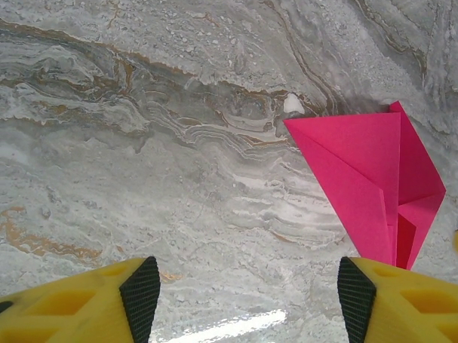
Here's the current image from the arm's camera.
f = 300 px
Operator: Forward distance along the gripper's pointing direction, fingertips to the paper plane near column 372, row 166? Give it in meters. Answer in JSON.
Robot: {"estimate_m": 0.160}
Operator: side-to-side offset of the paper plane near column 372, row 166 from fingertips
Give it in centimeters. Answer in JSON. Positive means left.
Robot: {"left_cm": -10.7}
